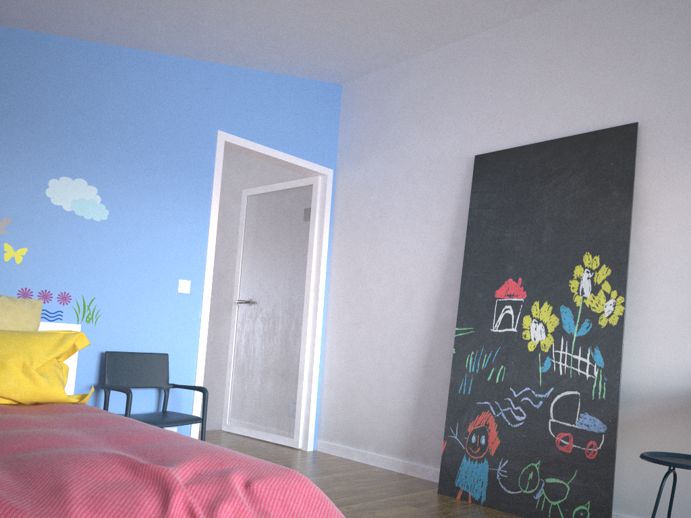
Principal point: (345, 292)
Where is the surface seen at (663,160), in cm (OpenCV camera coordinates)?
(156, -64, 292)

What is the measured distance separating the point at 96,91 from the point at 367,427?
2683 mm

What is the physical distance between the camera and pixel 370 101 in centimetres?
445

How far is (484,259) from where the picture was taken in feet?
11.4

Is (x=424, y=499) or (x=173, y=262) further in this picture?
(x=173, y=262)

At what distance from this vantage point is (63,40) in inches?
127

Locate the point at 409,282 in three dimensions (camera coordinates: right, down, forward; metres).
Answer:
(0.43, -0.06, 3.98)

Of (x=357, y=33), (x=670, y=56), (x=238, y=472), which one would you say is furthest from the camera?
(x=357, y=33)

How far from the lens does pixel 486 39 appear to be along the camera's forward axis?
12.3 ft

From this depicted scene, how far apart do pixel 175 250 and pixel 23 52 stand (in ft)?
4.25

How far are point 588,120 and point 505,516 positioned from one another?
2.12 m

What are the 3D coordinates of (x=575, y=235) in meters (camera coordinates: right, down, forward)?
(1.19, -0.29, 3.11)

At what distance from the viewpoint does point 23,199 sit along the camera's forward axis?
3.07 m

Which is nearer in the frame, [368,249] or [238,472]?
[238,472]

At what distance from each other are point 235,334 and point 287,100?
1.96m

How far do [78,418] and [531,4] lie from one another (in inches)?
124

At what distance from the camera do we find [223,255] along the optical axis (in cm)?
565

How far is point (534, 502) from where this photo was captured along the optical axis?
2.97m

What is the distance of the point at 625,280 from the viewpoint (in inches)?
113

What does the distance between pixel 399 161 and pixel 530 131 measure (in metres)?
1.00

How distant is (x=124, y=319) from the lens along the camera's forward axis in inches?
135

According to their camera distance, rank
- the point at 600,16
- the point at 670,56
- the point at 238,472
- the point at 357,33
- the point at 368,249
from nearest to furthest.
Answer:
the point at 238,472 → the point at 670,56 → the point at 600,16 → the point at 357,33 → the point at 368,249

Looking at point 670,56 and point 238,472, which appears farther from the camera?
point 670,56
